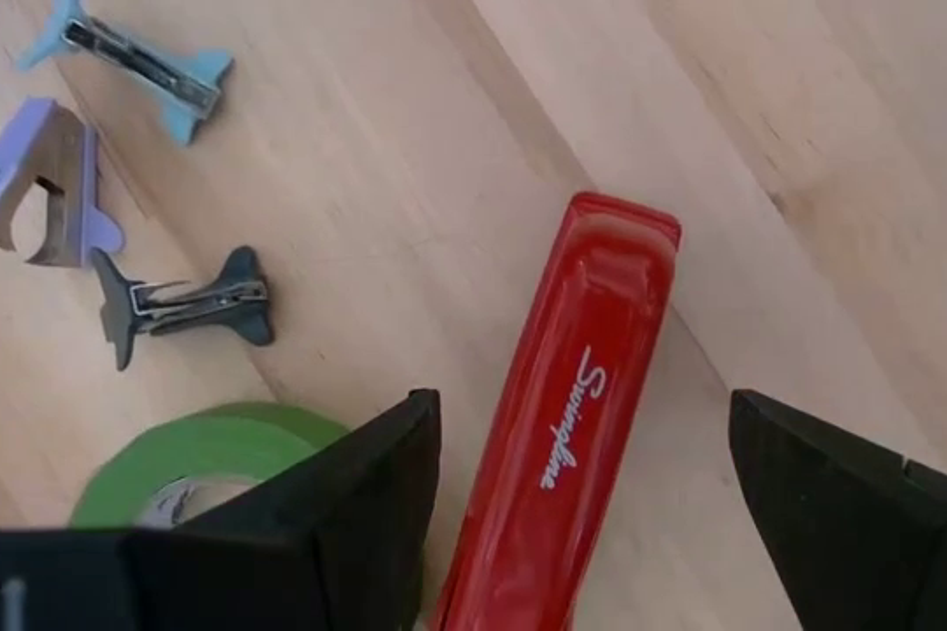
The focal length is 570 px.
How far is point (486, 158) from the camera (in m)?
0.20
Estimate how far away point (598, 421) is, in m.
0.14
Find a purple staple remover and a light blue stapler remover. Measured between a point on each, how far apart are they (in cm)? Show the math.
Purple staple remover: pixel (41, 155), depth: about 18.8 cm
Light blue stapler remover: pixel (181, 77), depth: about 19.6 cm
Offset across the image: about 5.1 cm
Depth offset = 19.6 - 18.8 = 0.8 cm
Straight-line distance = sqrt(offset across the image^2 + depth offset^2) = sqrt(5.1^2 + 0.8^2) = 5.2 cm
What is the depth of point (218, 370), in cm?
21.0
